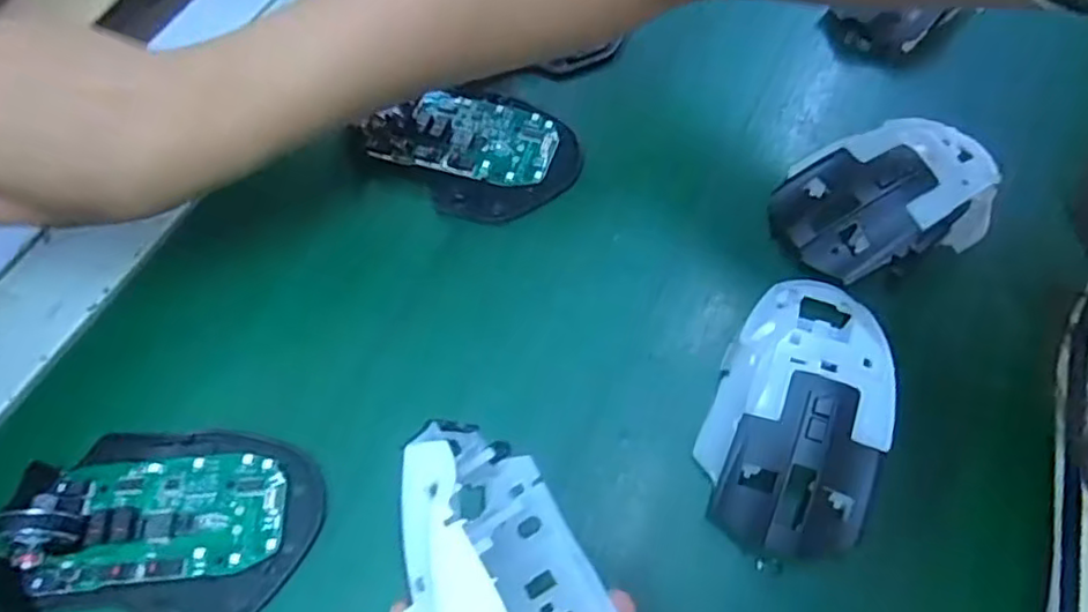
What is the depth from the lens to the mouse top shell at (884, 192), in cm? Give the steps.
Edges: (770, 231), (997, 164)
Physical span parallel to the image plane ≈ 10.9 cm
Span in pixels = √((997 − 770)² + (231 − 164)²) = 237 px
Focal length ≈ 720 px
Distance from the camera = focal length × physical span ÷ span in pixels = 720 × 10.9 ÷ 237 = 33.1 cm
